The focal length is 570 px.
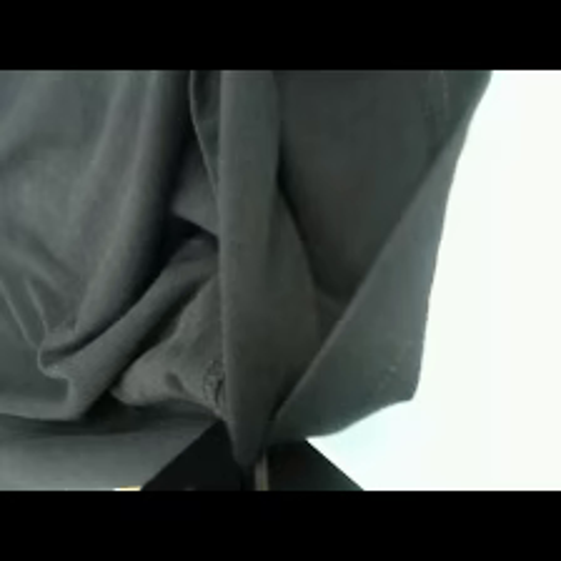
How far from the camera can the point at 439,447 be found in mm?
180

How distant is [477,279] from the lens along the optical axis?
15.6 centimetres

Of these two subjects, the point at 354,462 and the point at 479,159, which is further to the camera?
the point at 354,462

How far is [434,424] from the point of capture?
0.587 ft

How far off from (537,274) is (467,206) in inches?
0.97

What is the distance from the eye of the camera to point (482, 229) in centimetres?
15.1

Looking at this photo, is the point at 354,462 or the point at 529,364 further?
the point at 354,462

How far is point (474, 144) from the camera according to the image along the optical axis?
0.479 ft

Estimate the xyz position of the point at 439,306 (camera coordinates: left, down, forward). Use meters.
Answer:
(-0.057, -0.002, 0.166)

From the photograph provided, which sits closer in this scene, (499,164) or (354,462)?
(499,164)

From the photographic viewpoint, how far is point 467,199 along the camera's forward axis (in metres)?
0.151

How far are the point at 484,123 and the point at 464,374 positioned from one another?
0.069 meters

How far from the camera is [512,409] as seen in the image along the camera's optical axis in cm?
16.1

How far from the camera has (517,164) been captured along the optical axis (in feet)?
0.463

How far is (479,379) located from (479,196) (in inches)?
2.04

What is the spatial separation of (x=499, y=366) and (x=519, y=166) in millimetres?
54

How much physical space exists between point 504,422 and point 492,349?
0.071 feet

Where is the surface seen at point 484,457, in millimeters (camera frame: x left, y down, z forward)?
(-71, 43, 171)

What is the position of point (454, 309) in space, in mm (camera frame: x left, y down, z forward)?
(-60, -1, 163)

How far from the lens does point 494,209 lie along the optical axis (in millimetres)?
148

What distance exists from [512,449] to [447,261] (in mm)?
57
